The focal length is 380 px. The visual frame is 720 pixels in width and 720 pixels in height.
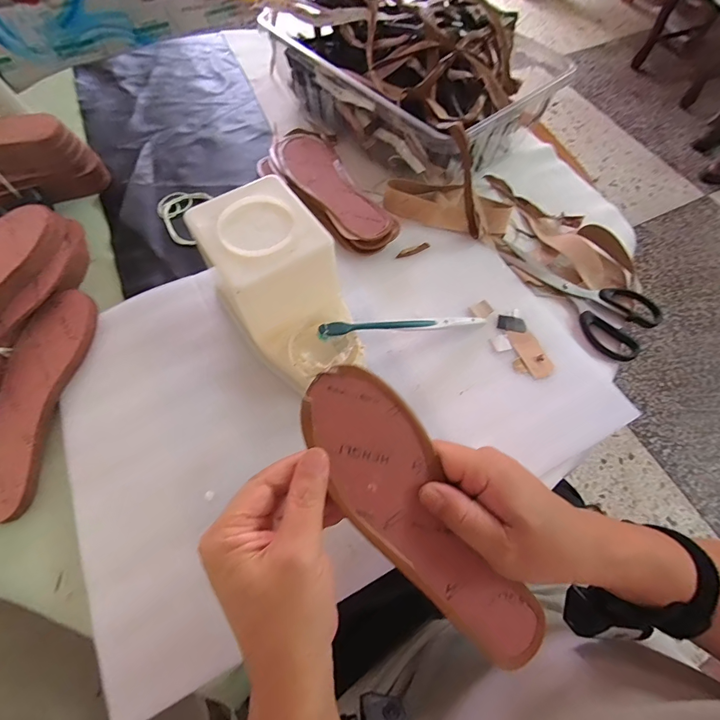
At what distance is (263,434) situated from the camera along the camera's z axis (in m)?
0.361

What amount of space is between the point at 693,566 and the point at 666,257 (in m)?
1.460

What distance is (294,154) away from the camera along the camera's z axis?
516 mm

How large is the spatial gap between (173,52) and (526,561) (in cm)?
92.2

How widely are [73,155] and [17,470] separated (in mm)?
375

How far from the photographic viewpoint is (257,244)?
0.318 metres

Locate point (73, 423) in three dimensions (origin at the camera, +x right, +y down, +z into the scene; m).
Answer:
(-0.280, 0.062, 0.366)

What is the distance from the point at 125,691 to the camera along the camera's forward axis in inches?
10.67

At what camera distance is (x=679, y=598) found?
26.0 cm

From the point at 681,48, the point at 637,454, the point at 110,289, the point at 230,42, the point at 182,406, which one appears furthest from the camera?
the point at 681,48

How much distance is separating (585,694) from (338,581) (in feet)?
0.643

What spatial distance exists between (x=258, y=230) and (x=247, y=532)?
24.1 centimetres

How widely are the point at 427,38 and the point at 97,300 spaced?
51.1cm

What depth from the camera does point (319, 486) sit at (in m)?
0.228

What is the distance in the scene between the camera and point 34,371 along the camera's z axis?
38.4 centimetres

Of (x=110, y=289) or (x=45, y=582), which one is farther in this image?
(x=110, y=289)

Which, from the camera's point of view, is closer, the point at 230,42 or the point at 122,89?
the point at 122,89

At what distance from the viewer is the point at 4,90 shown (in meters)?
0.454

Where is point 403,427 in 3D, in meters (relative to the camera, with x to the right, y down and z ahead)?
(0.029, 0.046, 0.252)

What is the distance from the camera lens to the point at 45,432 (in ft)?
1.193

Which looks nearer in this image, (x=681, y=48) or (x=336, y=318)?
(x=336, y=318)

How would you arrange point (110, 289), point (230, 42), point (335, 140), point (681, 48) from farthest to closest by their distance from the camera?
point (681, 48) > point (230, 42) > point (335, 140) > point (110, 289)

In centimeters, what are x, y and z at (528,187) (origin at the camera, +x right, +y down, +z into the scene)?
(25.7, -26.3, 57.3)
